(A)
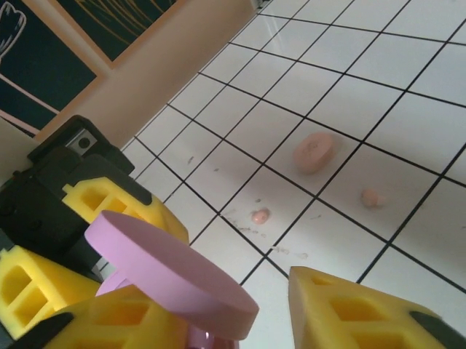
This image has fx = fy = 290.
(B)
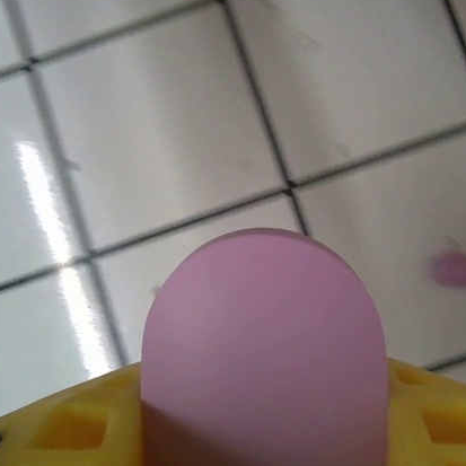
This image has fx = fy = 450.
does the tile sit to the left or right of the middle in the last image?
left
